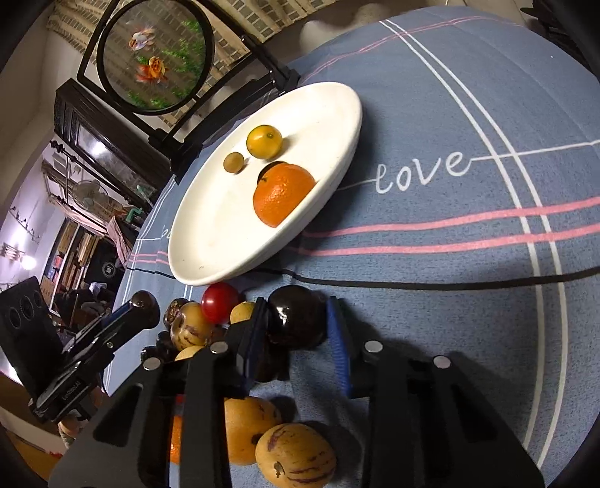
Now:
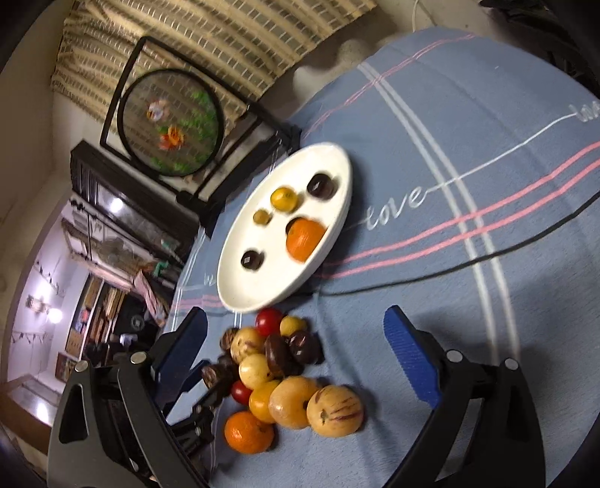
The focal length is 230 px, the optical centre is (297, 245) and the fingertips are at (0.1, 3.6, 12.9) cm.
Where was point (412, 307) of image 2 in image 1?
[436, 329]
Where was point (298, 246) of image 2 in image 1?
[270, 201]
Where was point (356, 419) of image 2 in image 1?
[326, 479]
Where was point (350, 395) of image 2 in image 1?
[321, 447]
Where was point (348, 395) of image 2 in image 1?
[318, 449]
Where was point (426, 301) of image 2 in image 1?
[458, 325]
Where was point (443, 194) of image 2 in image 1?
[497, 168]
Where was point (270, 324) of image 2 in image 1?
[219, 307]
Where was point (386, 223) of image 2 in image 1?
[406, 189]
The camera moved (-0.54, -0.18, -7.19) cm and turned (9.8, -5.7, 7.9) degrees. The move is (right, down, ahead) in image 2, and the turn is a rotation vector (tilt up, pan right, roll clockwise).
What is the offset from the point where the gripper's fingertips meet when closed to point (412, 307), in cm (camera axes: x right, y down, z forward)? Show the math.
In image 1: (436, 329)
Lens distortion: too large to triangulate
Estimated depth ≈ 14.1 cm
Right of the camera ≈ 8.0 cm
Down from the camera ≈ 4.3 cm
From the fingertips = (right, down, depth) - fingertips = (8.0, 4.3, 14.1) - (0.1, 3.6, 12.9) = (7.9, 0.7, 1.2) cm
Is that point where the fingertips would close? no
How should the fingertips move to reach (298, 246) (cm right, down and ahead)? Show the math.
In image 1: (270, 201)
Lens distortion: small
Corrected for the turn = (270, 201) rotated by (-9.8, 5.7, -7.9) degrees = (290, 243)
Disparity in x = 290 - 298 = -8 px, too small to triangulate
Estimated depth ≈ 21.7 cm
Right of the camera = (x - centre x) * depth / focal length = (298 - 297) * 21.7 / 230 = 0.1 cm
Down from the camera = (y - centre y) * depth / focal length = (246 - 245) * 21.7 / 230 = 0.1 cm
From the fingertips = (right, down, depth) - fingertips = (0.1, 0.1, 21.7) - (0.1, 3.6, 12.9) = (0.0, -3.5, 8.8) cm
Is that point where the fingertips would close? no
